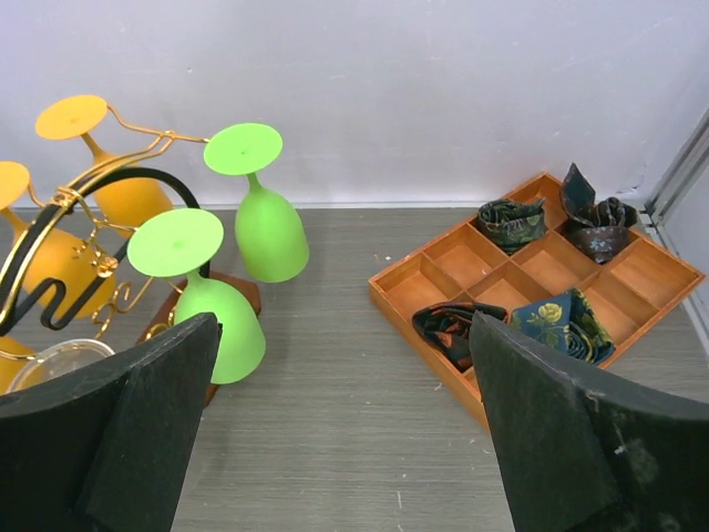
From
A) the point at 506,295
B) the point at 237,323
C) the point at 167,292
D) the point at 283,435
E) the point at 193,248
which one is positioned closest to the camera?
the point at 193,248

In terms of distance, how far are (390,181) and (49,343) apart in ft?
1.843

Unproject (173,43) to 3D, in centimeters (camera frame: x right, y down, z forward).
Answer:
(-22.5, -29.1, 55.3)

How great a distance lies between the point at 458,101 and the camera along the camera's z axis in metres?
0.593

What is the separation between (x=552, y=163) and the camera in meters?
0.665

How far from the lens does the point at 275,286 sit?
64.3 centimetres

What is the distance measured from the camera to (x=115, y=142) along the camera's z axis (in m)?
0.680

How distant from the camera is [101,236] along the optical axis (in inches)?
28.70

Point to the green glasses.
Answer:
(243,150)

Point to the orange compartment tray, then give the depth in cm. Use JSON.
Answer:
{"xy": [465, 258], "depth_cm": 64.1}

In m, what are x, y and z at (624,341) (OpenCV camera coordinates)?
(0.320, 0.082, 0.500)

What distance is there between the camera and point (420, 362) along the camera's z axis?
0.555m

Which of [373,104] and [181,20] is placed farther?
[373,104]

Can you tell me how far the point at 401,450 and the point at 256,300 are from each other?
11.05 inches

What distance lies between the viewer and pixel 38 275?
0.441m

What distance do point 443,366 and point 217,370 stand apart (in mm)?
253

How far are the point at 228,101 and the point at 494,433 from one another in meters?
0.604

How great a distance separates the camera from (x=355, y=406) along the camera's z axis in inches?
20.78

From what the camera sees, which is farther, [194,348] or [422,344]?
[422,344]
